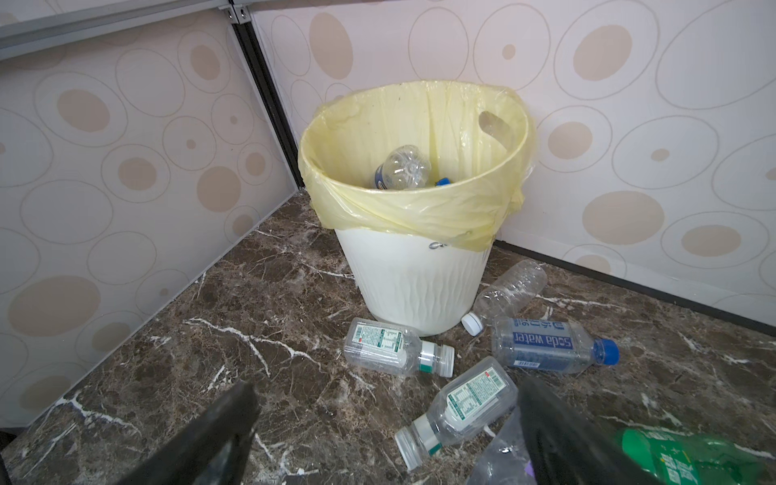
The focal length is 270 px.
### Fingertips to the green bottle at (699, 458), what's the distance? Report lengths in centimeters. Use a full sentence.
The Euclidean distance from the gripper fingertips to the green bottle at (699, 458) is 41 centimeters.

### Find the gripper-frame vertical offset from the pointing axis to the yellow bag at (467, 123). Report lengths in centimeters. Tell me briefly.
Shift 5 centimeters up.

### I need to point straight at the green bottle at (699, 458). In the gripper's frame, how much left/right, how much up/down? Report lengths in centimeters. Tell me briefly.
Move 32 centimeters right and 23 centimeters down.

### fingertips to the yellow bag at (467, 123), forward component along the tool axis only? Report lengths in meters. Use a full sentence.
Projected onto the approach axis, the distance from the fingertips to the yellow bag at (467, 123) comes to 0.37 meters.

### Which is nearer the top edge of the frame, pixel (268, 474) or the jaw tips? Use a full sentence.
The jaw tips are closer to the top edge than pixel (268, 474).

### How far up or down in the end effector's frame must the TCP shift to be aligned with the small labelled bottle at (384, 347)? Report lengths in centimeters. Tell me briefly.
Move 22 centimeters down.

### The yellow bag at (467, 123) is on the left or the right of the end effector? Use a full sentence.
From the hand's current position, the yellow bag at (467, 123) is to the right.

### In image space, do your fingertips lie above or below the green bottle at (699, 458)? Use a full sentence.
The fingertips appear above the green bottle at (699, 458) in the picture.

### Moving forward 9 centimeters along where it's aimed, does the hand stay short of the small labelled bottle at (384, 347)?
Yes

